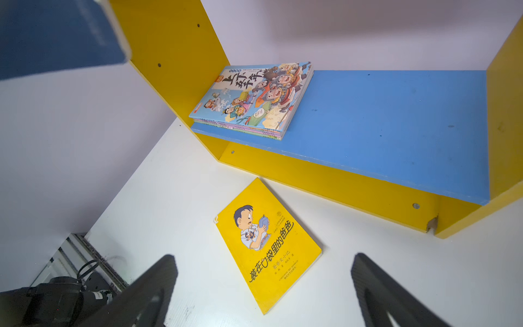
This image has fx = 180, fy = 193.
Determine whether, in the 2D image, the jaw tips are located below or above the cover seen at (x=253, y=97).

In the 2D image, the jaw tips are below the cover seen at (x=253, y=97).

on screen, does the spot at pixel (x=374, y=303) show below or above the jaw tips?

The spot at pixel (x=374, y=303) appears below the jaw tips in the 2D image.

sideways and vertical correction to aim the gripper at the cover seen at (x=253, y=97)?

Move 19 millimetres to the left and 29 millimetres up to align with the cover seen at (x=253, y=97).

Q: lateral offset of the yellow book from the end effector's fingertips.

About 22 millimetres to the right.

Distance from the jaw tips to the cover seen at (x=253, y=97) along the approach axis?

About 327 millimetres along the axis.

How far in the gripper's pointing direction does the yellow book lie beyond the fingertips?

Something like 189 millimetres.

